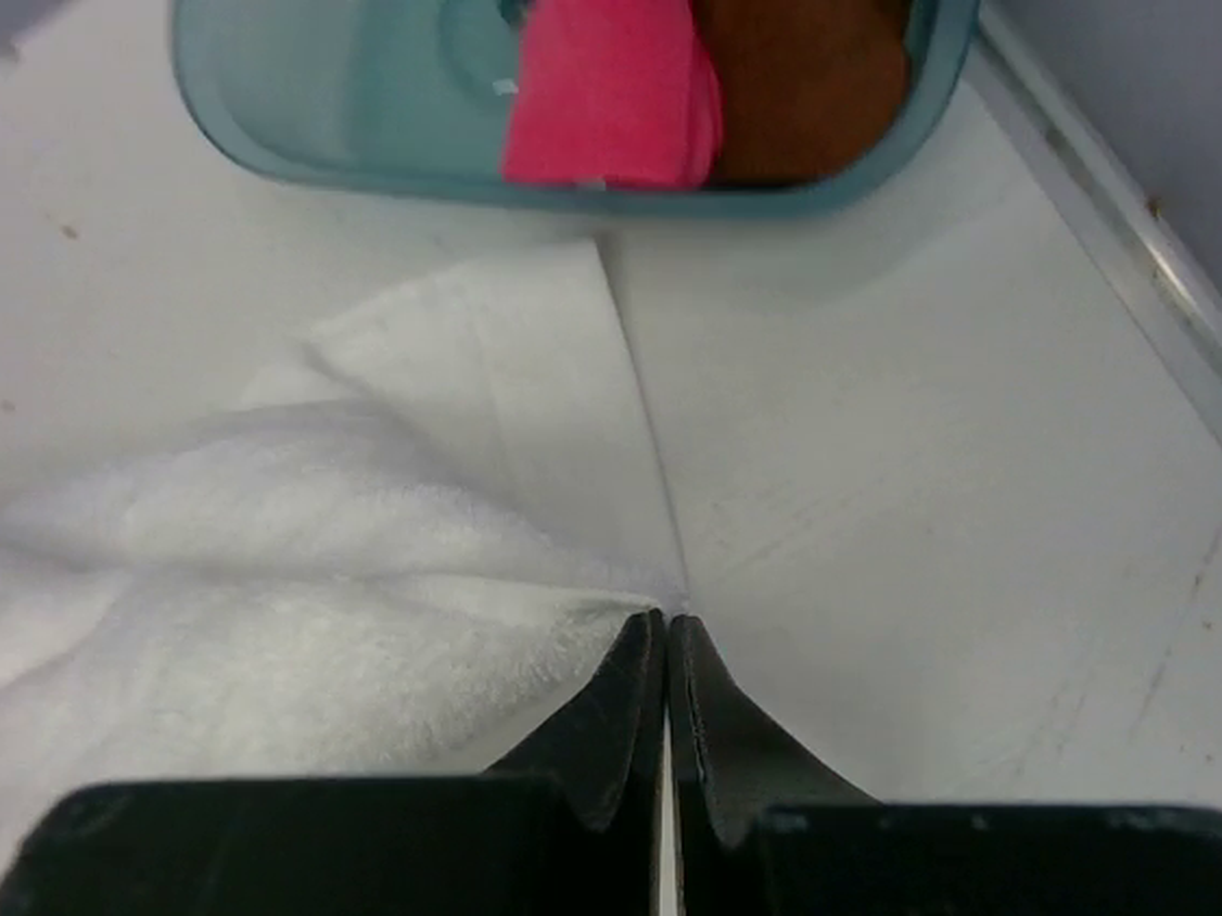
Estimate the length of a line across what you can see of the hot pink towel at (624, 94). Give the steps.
Actual span ≈ 8.6 cm
Endpoints: (519, 94), (719, 94)
Apparent span = 719 − 519 = 200 px
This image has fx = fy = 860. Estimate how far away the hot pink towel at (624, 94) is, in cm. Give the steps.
Depth = focal length × actual span / apparent span = 860 × 8.6 / 200 = 37.0 cm
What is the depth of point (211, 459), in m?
0.359
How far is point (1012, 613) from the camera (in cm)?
37.5
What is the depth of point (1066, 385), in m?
0.381
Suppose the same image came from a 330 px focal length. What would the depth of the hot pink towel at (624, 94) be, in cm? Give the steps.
Depth = focal length × actual span / apparent span = 330 × 8.6 / 200 = 14.2 cm
